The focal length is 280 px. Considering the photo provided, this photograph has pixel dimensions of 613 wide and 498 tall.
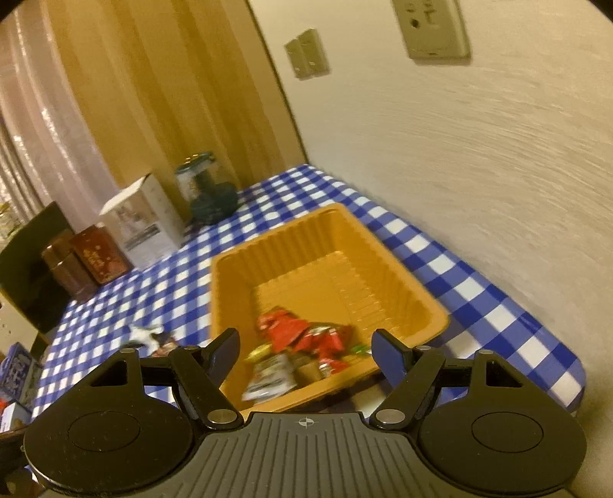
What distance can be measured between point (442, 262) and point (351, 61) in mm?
313

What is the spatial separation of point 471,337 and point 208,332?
0.347m

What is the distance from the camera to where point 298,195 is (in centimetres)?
64.6

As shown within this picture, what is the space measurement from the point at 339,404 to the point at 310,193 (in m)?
0.478

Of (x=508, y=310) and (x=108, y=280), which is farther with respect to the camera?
(x=108, y=280)

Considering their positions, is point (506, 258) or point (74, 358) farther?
point (74, 358)

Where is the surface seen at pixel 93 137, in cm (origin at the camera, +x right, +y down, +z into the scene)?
(-55.1, -33.2, 54.1)

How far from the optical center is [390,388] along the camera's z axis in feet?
0.819

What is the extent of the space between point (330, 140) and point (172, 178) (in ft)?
1.391

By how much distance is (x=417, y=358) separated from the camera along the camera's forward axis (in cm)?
9.1

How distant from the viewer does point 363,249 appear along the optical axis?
34.6cm

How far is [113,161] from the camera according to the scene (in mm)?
598

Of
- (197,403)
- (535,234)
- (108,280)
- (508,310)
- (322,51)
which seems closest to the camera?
(197,403)

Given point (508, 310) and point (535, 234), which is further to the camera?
point (508, 310)

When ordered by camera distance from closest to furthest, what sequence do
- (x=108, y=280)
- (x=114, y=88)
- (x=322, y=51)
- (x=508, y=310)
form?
(x=508, y=310) < (x=322, y=51) < (x=114, y=88) < (x=108, y=280)

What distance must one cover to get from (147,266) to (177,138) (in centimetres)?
33.8

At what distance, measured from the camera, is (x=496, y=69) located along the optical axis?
0.152 metres

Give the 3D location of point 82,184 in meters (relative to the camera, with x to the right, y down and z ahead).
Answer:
(-1.272, -0.462, 1.227)

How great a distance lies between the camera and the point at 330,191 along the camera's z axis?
1.979 feet

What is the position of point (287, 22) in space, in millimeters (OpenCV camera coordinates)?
(-34, -483, 419)

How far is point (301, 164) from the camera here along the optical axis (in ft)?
2.618

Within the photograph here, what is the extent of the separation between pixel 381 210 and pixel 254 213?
0.299 m

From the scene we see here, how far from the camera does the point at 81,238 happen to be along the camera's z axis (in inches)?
22.43
